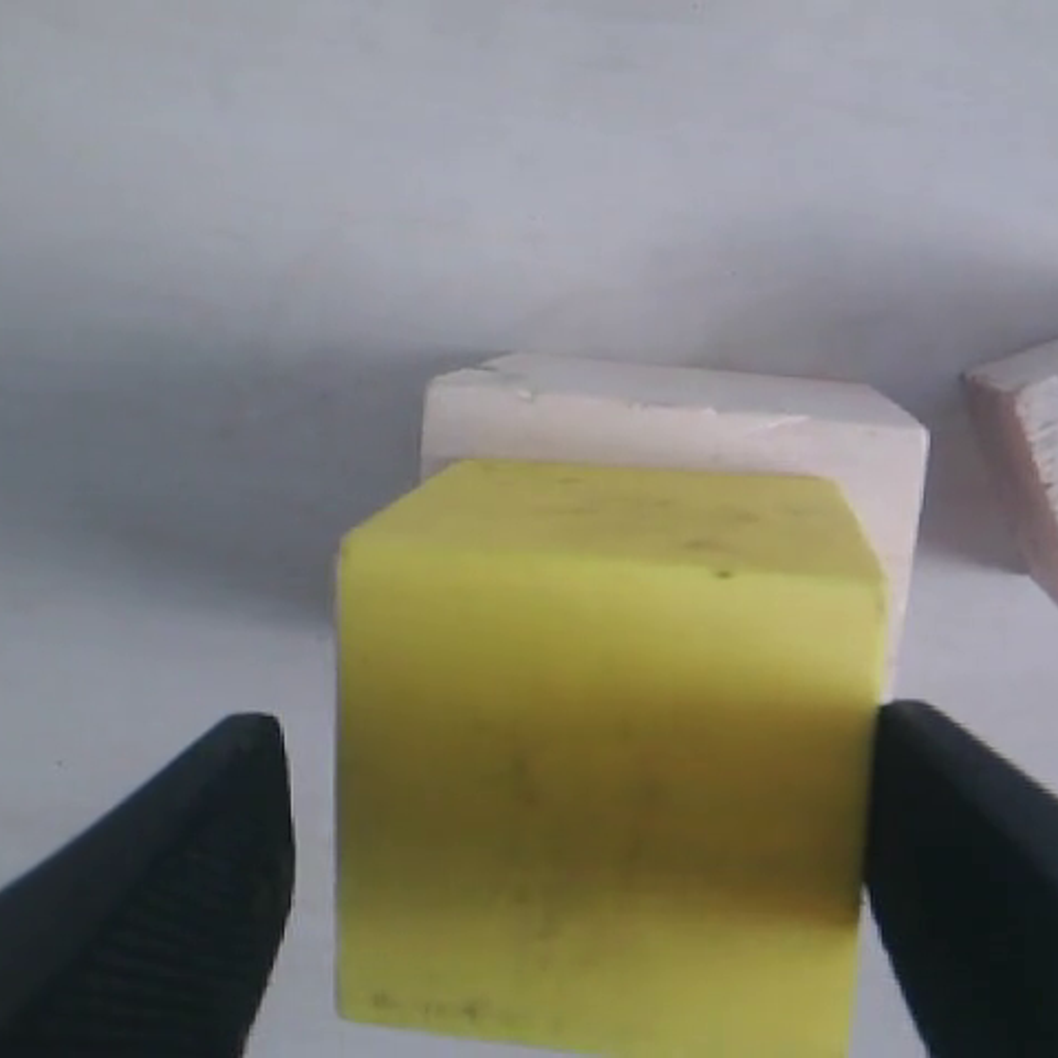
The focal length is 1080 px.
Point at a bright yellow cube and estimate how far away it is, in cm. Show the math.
Location: (613, 673)
Edge pixels: (339, 746), (867, 774)
Size in the image = √((867 − 339)² + (774 − 746)²) = 529 px
True size ≈ 5.8 cm
Distance from the camera = focal length × true size ÷ size in the image = 1080 × 5.8 ÷ 529 = 11.8 cm
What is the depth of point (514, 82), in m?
0.24
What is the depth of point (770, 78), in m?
0.23
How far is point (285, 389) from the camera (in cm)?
26.7
